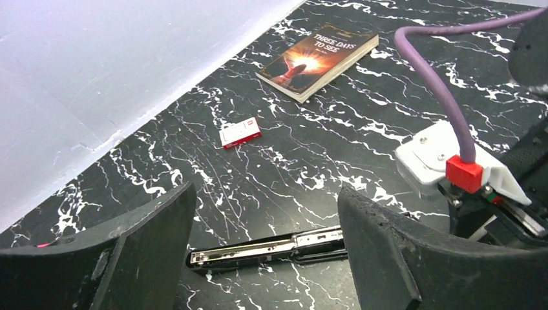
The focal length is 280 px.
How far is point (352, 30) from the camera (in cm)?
60.5
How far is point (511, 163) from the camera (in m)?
0.211
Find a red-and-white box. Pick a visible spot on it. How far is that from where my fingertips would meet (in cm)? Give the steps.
Where the fingertips would meet: at (264, 191), depth ≈ 14.9 cm
Red-and-white box: at (242, 132), depth ≈ 48.7 cm
Ahead = object depth - fingertip depth = 48.7 - 14.9 = 33.8 cm
Right of the fingertips ≈ -4.3 cm
Down from the fingertips ≈ -6.2 cm
Distance = √(ahead² + right² + down²) = √(33.8² + (-4.3)² + (-6.2)²) = 34.6 cm
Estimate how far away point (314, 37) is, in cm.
60.7
